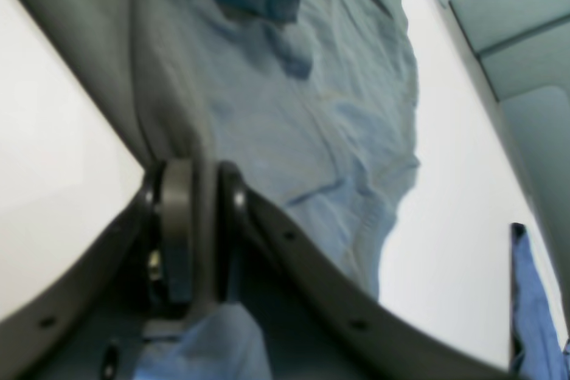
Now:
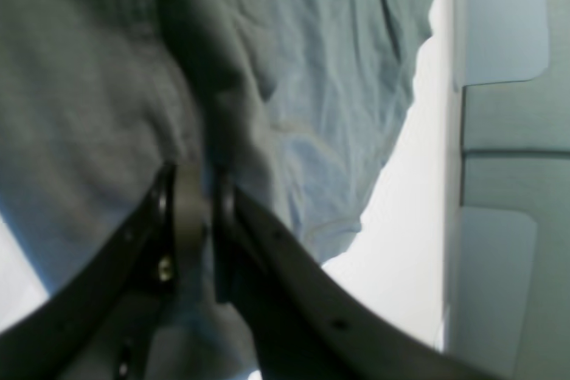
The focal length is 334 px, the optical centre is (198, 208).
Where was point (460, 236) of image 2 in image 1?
[508, 131]
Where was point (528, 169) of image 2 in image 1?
[542, 45]
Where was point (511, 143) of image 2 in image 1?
[514, 30]
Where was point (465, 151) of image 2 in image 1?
[475, 56]
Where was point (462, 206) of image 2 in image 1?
[497, 103]
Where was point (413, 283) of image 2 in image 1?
[487, 186]
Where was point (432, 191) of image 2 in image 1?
[465, 101]
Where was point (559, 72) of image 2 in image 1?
out of view
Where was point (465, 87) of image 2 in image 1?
[448, 3]
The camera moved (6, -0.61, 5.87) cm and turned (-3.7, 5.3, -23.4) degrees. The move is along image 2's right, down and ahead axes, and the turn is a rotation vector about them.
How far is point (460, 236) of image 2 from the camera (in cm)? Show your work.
In image 1: (508, 131)
Lens distortion: small
With the camera's turn undone = (508, 131) rotated by (3.7, -5.3, 23.4) degrees = (465, 231)
Parallax in x = 465 - 460 = 5 px, too small to triangulate
Depth: about 59.3 cm
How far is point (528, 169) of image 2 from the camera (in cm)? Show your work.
In image 1: (542, 45)
Lens distortion: too large to triangulate
Depth: about 48.9 cm
